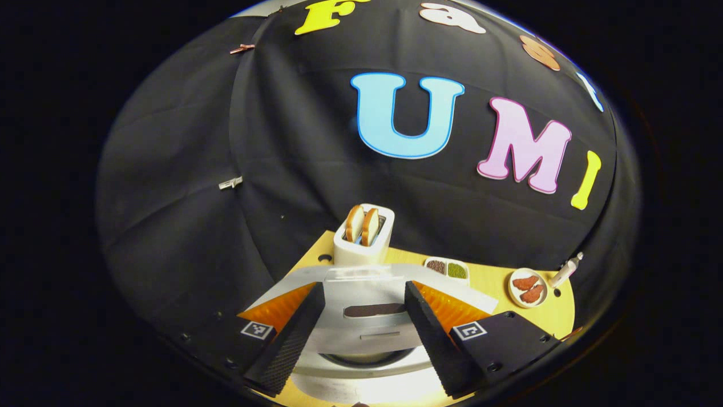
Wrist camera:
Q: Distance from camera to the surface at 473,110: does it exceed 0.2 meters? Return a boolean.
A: true
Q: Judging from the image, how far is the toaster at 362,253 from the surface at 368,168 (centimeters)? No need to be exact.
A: 30 centimeters
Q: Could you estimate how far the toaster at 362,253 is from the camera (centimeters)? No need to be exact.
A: 41 centimeters
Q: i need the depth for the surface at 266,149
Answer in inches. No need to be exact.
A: 23 inches
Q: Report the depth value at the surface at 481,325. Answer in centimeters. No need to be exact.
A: 6 centimeters
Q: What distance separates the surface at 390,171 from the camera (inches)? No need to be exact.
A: 21 inches
